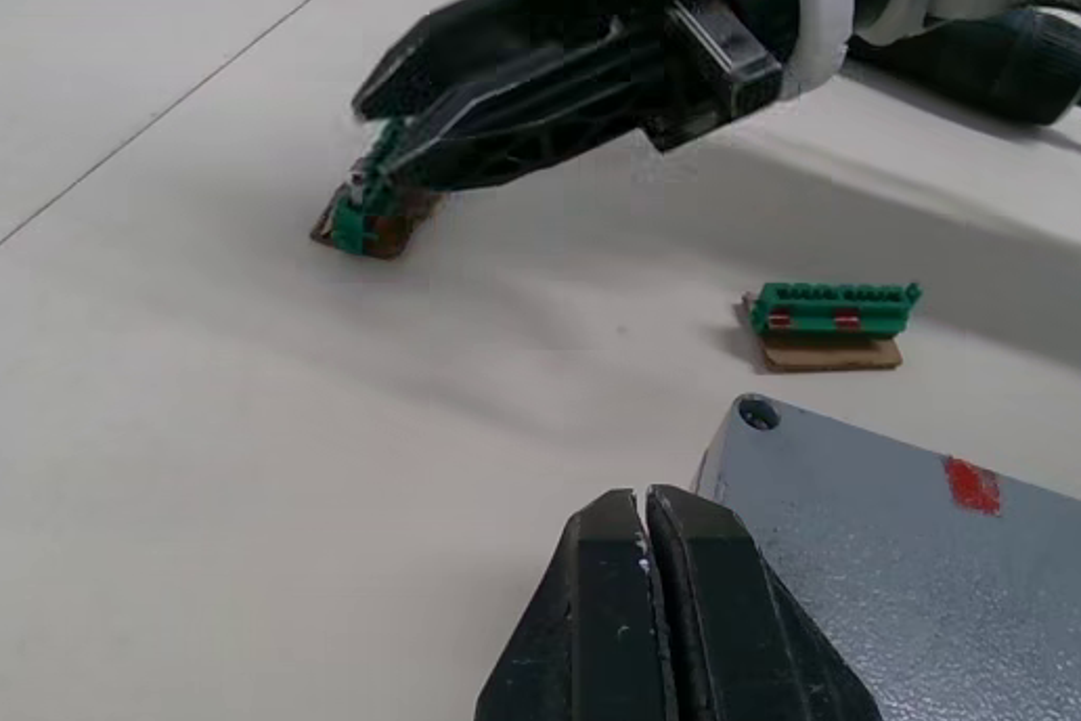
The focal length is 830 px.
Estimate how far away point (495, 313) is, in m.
0.235
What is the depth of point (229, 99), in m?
0.287
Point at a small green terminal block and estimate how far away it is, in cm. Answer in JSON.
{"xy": [788, 309], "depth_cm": 23.1}
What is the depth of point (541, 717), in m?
0.063
